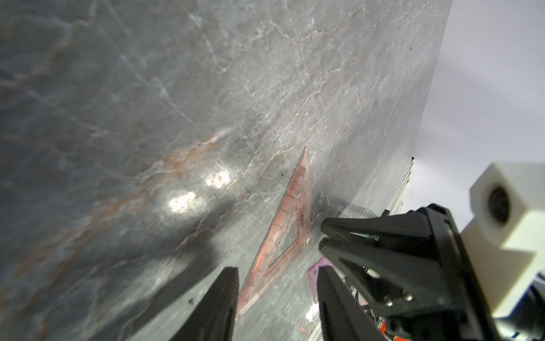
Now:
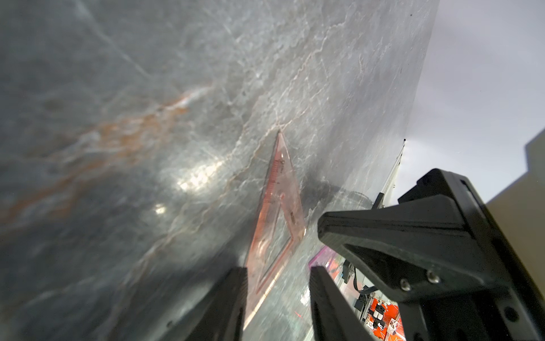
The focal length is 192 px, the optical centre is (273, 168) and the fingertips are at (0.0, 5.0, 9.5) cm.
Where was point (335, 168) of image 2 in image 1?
[334, 185]
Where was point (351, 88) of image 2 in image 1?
[349, 117]
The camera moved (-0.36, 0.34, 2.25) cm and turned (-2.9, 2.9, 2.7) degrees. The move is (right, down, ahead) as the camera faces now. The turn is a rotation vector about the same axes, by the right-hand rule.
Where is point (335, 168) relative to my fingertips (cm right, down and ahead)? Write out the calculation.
Same point in image 1: (334, 185)
Lens distortion: small
Corrected for the turn = (334, 185) rotated by (2.9, -2.9, -2.7) degrees = (324, 172)
Shift in x = 324 - 335 = -11 px
Pixels from centre = 324 - 273 = 51 px
Depth = (focal length · move right - pixels from centre · move ahead) / shift = (192 · (-0.36) - 51 · 2.25) / (-11) = (-69.12 - 114.75) / (-11) = -183.87 / (-11) = 16.7 cm
Right of the camera = (x - centre x) · depth / focal length = (335 - 273) · 16.7 / 192 = 5.4 cm
Down from the camera = (y - centre y) · depth / focal length = (168 - 168) · 16.7 / 192 = 0.0 cm
From the fingertips = (right, down, depth) - fingertips = (5.4, 0.0, 16.7) - (0.0, 5.0, 9.5) = (5.4, -5.0, 7.2) cm
Is that point where the fingertips would close? no
